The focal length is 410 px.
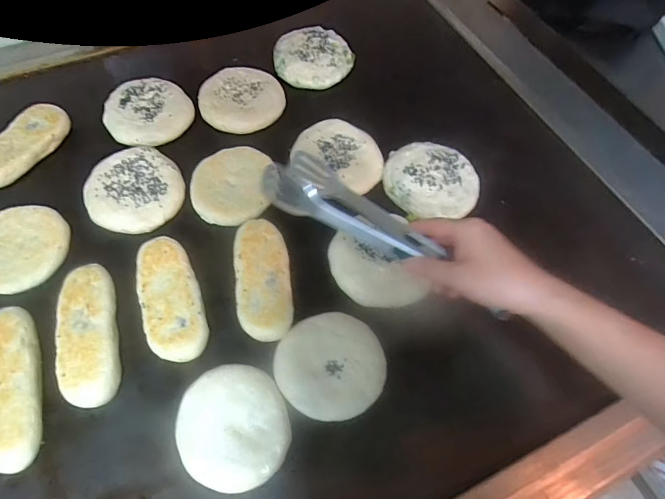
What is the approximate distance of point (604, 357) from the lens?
34.8 centimetres

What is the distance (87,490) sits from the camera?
0.372m

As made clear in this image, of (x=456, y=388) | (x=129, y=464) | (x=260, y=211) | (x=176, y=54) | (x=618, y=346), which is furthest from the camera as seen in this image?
(x=176, y=54)

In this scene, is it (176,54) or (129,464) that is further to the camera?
(176,54)

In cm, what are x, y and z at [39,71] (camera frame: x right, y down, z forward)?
(-46.8, -28.3, 62.1)

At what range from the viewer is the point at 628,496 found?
133.6cm

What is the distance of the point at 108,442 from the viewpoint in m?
0.395

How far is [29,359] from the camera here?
39.7 cm

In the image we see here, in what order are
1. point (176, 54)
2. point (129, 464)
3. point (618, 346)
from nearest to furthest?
point (618, 346), point (129, 464), point (176, 54)

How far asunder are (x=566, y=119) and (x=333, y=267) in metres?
0.466

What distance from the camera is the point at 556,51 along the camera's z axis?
106.9 cm

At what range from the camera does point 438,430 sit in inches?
17.16

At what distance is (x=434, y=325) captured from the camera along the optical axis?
0.476m

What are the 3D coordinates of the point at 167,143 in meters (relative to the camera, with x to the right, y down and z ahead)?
(-0.237, -0.152, 0.575)

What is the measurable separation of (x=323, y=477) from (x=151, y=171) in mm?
416

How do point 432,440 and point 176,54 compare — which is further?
point 176,54

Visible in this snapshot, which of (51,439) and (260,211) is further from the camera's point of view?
(260,211)

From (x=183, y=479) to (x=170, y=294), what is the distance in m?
0.185

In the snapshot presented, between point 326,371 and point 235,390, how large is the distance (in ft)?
0.314

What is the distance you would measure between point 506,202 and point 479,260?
251mm

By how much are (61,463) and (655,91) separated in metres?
1.371

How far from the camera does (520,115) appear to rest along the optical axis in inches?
25.85

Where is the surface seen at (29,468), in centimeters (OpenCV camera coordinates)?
(-29.3, 21.1, 37.6)
